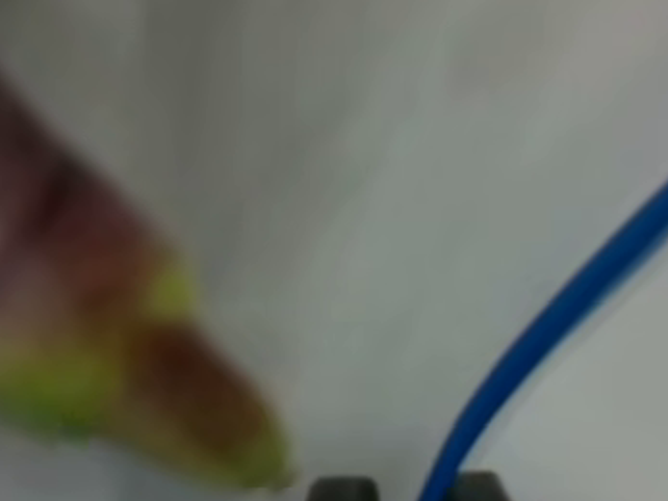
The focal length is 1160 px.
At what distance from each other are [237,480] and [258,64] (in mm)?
56

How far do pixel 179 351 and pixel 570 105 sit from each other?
6.1 cm

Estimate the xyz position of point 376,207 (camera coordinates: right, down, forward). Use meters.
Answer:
(0.006, -0.006, 0.152)

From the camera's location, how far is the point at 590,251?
145 mm

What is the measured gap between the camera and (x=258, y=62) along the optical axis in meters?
0.16

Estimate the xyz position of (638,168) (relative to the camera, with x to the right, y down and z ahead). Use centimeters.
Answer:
(3.8, -1.0, 14.3)

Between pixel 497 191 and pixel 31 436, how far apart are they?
74 millimetres

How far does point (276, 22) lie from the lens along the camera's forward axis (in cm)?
15.5

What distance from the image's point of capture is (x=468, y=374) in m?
0.15

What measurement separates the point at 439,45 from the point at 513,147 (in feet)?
0.05

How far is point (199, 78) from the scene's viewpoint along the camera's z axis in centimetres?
15.8

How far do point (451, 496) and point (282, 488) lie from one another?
0.153 ft

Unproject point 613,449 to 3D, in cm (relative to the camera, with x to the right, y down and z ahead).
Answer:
(3.5, 2.5, 14.3)

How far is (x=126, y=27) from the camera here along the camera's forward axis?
0.16 metres

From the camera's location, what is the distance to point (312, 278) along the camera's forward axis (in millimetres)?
155

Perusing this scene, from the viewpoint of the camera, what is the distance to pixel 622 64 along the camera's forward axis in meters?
0.14

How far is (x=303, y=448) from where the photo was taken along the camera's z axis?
155 millimetres

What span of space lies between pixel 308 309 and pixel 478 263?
2.4 centimetres
